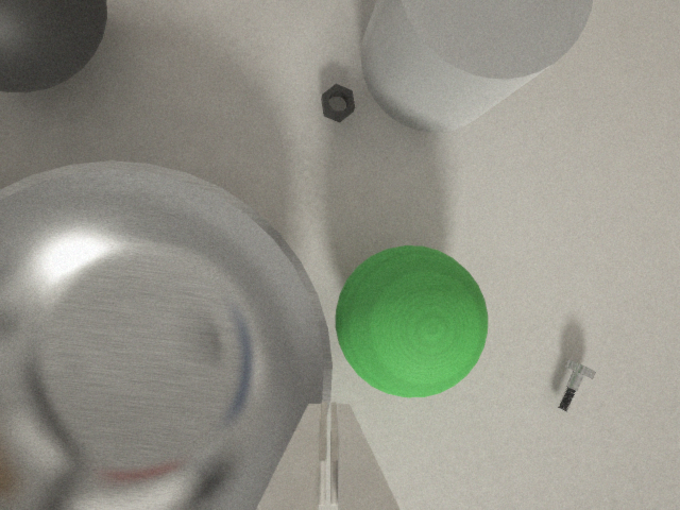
How far forward until the jaws are level with the cylinder near (461, 54) (centimeters)?
=> 3.5
how far is the bowl near (148, 342) away from the gripper tips
Measure in centimeters.
=> 10.4
In this wrist-cam shot, is the bolt near (575, 381) right of the fingers? Yes or no?
=> yes
How far does point (7, 480) sit to either side of the jaws (centimeters)?
=> left: 11.6
